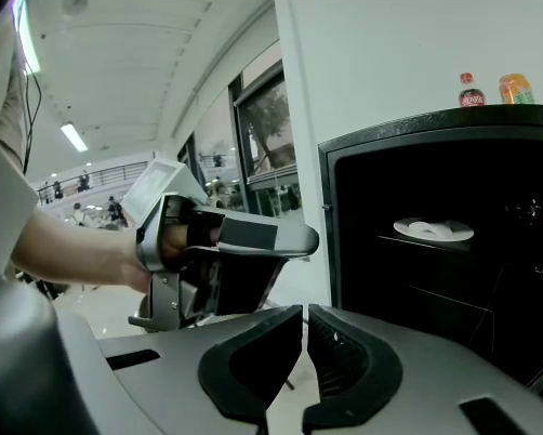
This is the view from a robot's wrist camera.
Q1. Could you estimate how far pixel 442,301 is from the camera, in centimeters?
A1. 25.3

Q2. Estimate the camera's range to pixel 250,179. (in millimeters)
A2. 1480

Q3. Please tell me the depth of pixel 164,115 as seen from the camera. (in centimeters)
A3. 263.6

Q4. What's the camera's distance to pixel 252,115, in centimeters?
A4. 131.3

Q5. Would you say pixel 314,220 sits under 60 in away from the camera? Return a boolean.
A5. True

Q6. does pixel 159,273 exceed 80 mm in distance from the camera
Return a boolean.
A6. True

